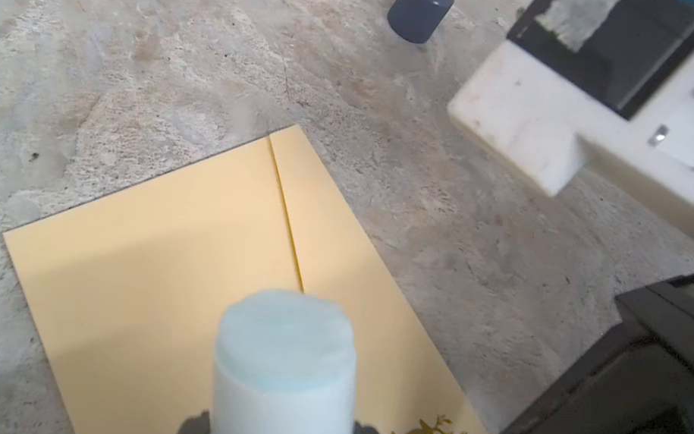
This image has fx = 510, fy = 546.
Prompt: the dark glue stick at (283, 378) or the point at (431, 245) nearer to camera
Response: dark glue stick at (283, 378)

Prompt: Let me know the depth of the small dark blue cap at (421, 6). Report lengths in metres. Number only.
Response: 0.255

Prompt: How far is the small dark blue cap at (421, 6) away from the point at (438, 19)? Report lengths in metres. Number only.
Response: 0.012

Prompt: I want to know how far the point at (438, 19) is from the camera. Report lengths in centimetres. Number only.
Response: 26.2

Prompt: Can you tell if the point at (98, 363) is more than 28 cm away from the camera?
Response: no

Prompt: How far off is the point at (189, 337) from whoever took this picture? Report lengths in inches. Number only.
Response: 5.9

